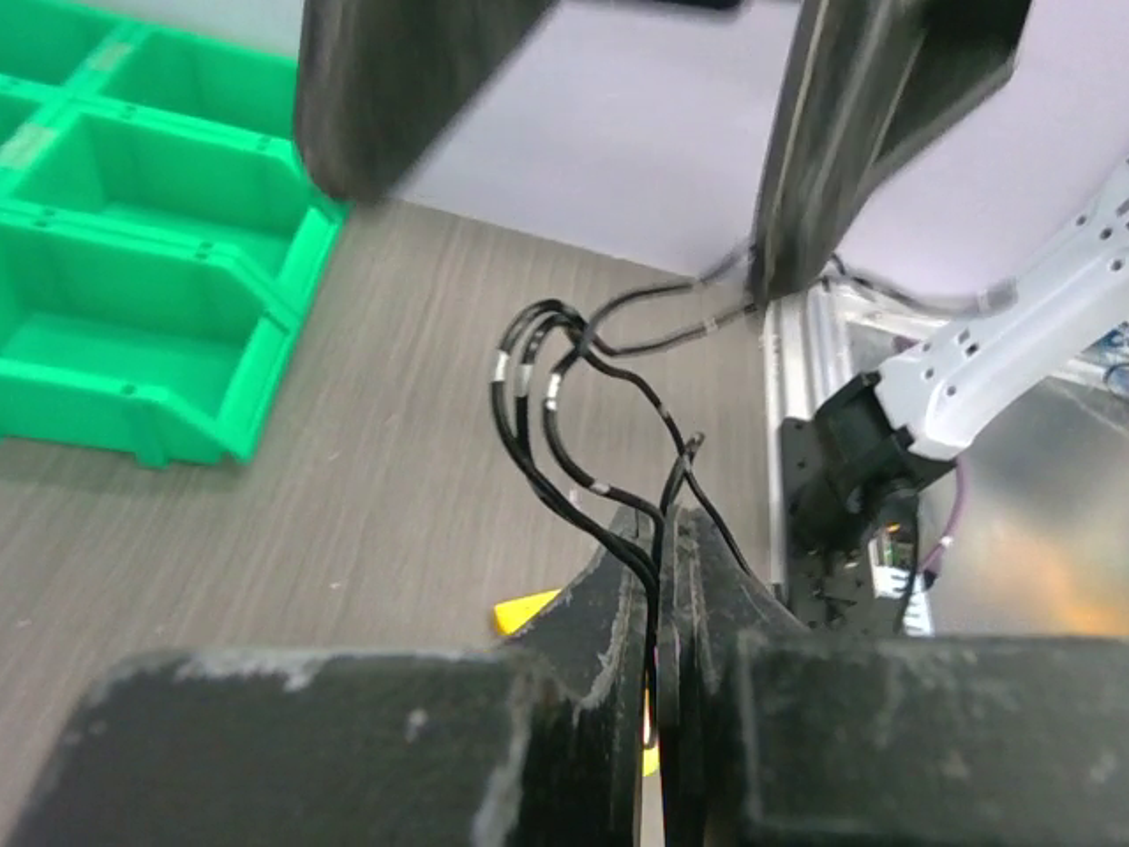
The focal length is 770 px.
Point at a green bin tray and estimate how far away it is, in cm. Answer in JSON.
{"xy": [112, 339], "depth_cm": 51.6}
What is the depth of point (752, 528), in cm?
59.0
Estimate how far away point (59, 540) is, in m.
0.433
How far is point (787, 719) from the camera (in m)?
0.041
